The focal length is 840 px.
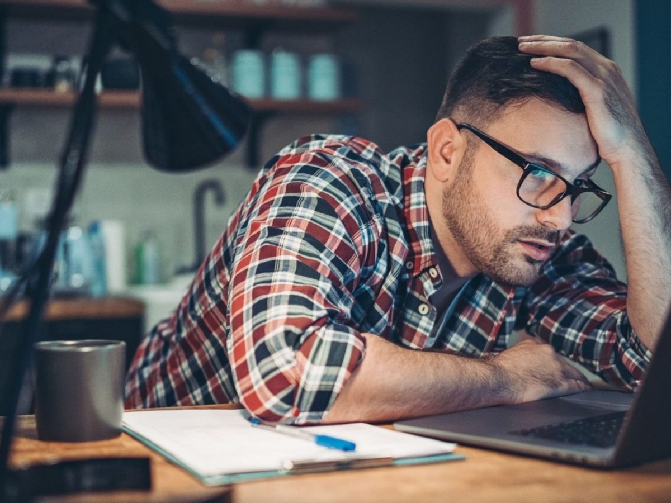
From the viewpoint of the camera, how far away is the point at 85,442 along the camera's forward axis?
93 centimetres

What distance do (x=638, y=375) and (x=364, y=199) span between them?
0.55m

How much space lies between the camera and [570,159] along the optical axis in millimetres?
1327

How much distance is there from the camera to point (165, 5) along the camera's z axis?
3.56 meters

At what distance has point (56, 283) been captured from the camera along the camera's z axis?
328 cm

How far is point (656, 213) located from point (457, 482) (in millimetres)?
840

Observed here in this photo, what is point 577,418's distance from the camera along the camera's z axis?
103 centimetres

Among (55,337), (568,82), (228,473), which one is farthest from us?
(55,337)

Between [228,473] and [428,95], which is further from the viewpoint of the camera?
[428,95]

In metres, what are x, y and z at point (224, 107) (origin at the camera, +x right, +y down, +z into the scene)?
(-0.11, -0.15, 0.87)

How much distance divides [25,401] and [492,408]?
2245mm

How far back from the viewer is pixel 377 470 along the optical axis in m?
0.81

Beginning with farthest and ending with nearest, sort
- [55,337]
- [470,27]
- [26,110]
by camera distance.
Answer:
[470,27]
[26,110]
[55,337]

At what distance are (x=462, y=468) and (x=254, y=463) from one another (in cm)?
21

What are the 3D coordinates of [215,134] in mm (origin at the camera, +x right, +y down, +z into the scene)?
(-123, -120, 860)

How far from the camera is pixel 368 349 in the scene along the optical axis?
107 cm

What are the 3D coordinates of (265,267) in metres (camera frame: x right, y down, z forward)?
(-0.09, 0.02, 1.11)

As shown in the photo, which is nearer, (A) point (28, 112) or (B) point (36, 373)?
(B) point (36, 373)

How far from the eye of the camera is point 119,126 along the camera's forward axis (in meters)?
3.77

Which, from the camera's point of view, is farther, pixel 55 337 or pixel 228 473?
pixel 55 337

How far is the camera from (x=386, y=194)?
1.38 metres

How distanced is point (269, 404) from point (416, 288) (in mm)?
489

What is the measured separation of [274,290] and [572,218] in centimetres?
56
